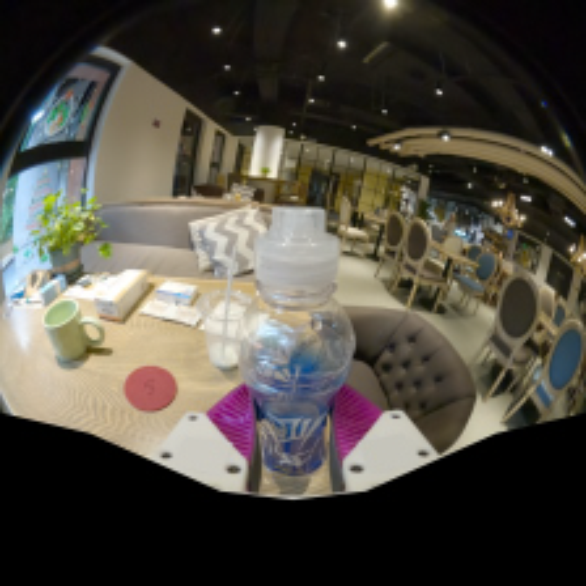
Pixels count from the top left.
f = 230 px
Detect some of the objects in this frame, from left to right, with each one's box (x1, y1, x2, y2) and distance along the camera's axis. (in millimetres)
- gray sofa: [81, 199, 243, 277]; 1368 mm
- white tissue box: [94, 269, 149, 322]; 361 mm
- red round coaster: [126, 366, 178, 411]; 270 mm
- white tissue box: [154, 280, 196, 306]; 490 mm
- chevron pillow: [188, 207, 251, 272]; 1305 mm
- chevron pillow: [199, 209, 267, 275]; 1246 mm
- clear cup with straw: [199, 254, 251, 369]; 315 mm
- brown tufted armchair: [345, 306, 476, 453]; 688 mm
- gray round-back chair: [374, 212, 408, 277]; 2648 mm
- gray round-back chair: [390, 217, 447, 311]; 2286 mm
- green potted plant: [416, 199, 432, 222]; 5514 mm

